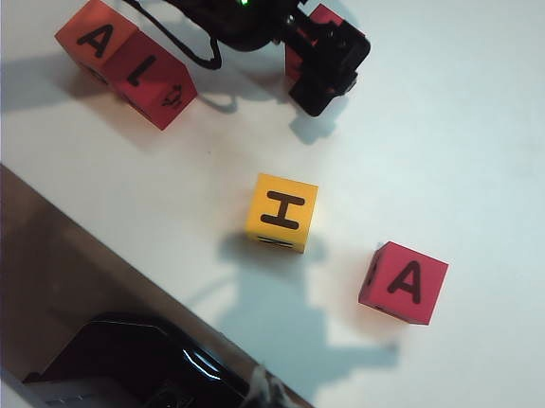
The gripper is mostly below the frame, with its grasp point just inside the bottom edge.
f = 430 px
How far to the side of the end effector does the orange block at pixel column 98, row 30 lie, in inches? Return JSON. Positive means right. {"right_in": -7.2}
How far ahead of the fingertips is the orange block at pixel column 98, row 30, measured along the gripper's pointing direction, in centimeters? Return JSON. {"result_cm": 34.5}
